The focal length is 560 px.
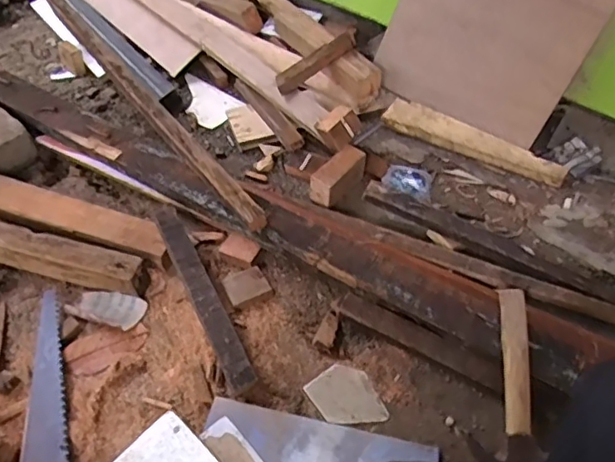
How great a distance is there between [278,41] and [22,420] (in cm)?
81.8

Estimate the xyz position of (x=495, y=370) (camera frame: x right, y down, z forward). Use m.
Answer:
(0.236, 0.174, 0.706)

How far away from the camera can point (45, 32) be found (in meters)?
1.224

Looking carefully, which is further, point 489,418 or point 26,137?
point 26,137

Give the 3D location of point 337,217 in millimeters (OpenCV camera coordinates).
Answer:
(46, -21, 872)

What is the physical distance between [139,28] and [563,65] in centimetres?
81.4

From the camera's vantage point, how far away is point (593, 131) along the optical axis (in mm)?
1019

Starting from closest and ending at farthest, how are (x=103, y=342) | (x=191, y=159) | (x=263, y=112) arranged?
(x=103, y=342) → (x=191, y=159) → (x=263, y=112)

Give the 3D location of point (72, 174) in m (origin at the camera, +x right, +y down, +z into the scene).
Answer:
(-0.416, -0.099, 0.998)

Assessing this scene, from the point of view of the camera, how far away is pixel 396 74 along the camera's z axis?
1.070 metres

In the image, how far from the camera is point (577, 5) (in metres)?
0.884

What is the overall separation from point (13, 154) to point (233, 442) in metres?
0.718

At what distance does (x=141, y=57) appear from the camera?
43.52 inches

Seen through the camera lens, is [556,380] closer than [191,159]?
Yes

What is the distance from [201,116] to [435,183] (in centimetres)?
44.7

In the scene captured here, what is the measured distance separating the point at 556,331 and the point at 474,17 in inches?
21.21

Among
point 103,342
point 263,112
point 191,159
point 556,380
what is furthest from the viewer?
point 263,112

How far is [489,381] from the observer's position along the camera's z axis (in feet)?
2.338

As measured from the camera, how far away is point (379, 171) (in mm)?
937

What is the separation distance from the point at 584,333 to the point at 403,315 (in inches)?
9.45

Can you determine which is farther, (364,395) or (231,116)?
(231,116)

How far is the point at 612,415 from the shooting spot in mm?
389

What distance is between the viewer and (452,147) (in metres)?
0.986
